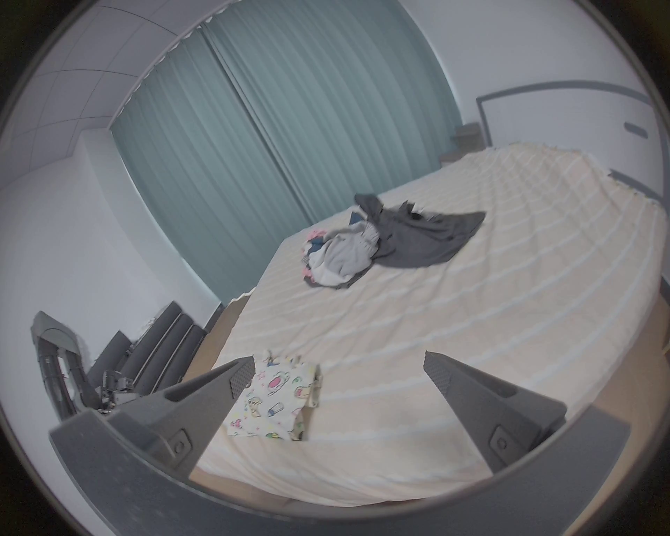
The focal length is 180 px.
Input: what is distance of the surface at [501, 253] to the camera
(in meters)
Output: Roughly 0.359 meters
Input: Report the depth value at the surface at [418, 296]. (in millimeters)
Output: Roughly 408 millimeters
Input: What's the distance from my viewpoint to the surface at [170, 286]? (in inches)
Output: Roughly 60.8 inches
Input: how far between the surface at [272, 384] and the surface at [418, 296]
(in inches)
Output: Roughly 15.1 inches
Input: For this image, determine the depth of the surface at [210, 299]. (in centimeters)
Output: Roughly 203.3 centimeters
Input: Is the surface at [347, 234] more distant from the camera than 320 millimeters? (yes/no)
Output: Yes
